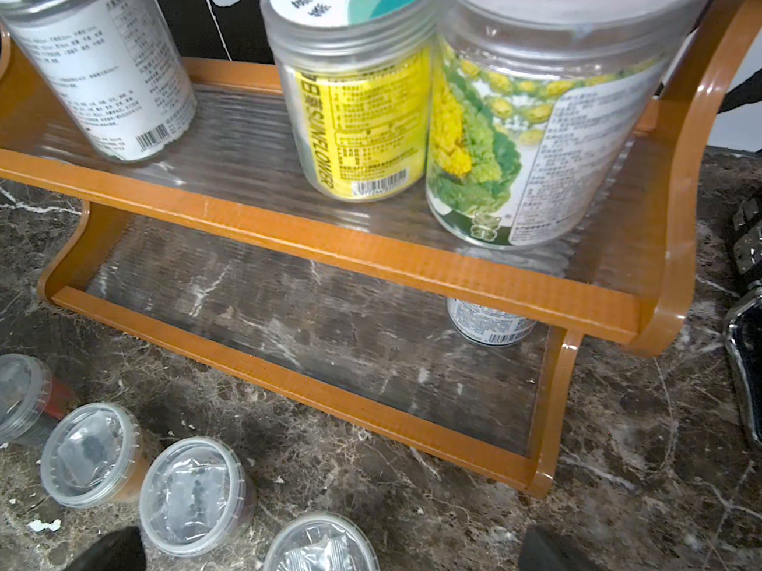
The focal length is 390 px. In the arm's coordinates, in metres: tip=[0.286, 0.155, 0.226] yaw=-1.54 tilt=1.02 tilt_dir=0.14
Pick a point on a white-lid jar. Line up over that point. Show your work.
White-lid jar: pixel (562, 39)
Where the gripper would land: (374, 565)
Error right in the picture ≈ 0.076 m
Error up in the picture ≈ 0.121 m
Picture right, in the arm's axes = (cos(yaw), sin(yaw)) = (cos(-1.54), sin(-1.54)) = (0.031, -1.000)
Picture up, in the arm's axes = (-sin(yaw), cos(yaw)) = (1.000, 0.031)
Move = error right × picture right + error up × picture up = 0.076 × (0.031, -1.000) + 0.121 × (1.000, 0.031) = (0.123, -0.072) m
New position = tip + move = (0.286, 0.155) + (0.123, -0.072) = (0.409, 0.083) m
Distance to move = √(0.123² + (-0.072)²) = 0.143 m
Lined up to begin with (within 0.02 m)? 0.143 ≥ 0.02, so no
